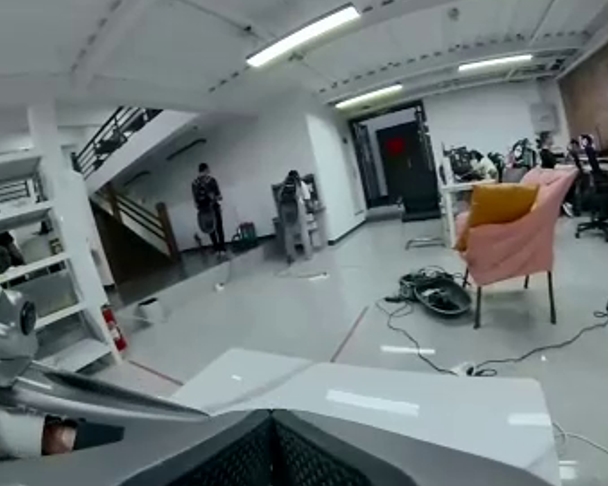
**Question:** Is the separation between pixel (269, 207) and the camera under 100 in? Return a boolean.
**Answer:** False

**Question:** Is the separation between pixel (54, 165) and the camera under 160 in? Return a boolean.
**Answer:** True

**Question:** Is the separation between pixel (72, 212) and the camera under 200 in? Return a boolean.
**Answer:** True

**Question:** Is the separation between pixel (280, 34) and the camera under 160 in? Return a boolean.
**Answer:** True

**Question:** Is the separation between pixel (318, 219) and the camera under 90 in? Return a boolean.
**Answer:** False

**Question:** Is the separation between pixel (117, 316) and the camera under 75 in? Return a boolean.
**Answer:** False

